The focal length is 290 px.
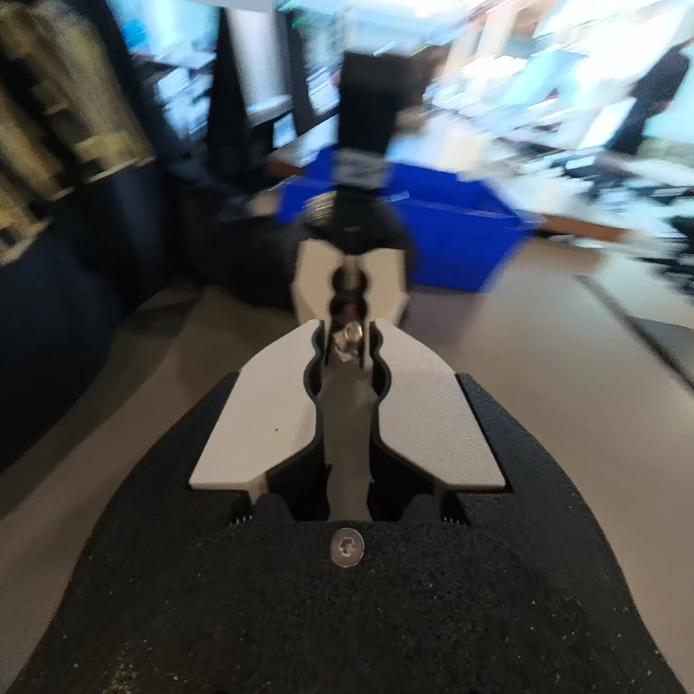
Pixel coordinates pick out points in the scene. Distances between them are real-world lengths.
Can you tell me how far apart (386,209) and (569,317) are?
1.049ft

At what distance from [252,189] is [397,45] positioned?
5.949 metres

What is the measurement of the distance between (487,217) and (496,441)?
32.1 cm

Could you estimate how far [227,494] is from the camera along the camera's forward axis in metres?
0.060

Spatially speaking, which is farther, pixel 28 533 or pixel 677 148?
pixel 677 148

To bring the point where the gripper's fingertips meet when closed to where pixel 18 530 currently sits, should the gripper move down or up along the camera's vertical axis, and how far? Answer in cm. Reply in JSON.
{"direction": "down", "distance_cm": 10.5}

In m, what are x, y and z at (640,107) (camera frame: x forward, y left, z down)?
(2.823, -2.848, -2.319)

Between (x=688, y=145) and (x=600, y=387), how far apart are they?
5846mm

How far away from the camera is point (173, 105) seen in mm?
3169

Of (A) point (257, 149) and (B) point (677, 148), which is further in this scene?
(B) point (677, 148)

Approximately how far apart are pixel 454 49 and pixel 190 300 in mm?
6692

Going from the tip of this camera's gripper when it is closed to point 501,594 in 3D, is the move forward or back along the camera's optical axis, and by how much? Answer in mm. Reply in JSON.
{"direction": "back", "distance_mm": 99}

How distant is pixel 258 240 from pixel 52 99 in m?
0.149

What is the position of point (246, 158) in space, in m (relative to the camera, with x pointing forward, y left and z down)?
(0.577, 0.200, -0.374)

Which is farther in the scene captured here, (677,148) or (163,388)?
(677,148)

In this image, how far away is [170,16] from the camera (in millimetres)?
3226

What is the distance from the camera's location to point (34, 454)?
0.176m

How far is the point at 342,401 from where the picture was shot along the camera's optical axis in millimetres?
237

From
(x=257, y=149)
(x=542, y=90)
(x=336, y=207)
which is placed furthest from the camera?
(x=542, y=90)

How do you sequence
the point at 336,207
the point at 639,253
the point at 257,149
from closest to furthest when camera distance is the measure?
the point at 336,207, the point at 257,149, the point at 639,253

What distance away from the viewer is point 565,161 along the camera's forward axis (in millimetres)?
2924

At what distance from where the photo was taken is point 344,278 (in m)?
0.222

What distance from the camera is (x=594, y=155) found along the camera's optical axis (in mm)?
2378

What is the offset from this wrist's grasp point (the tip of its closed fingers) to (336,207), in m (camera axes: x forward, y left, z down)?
(0.079, 0.007, -0.096)

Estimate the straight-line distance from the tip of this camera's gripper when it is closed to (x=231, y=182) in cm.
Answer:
99.6

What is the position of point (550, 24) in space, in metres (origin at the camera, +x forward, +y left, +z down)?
(4.279, -2.993, -4.740)

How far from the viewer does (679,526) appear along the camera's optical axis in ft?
0.655
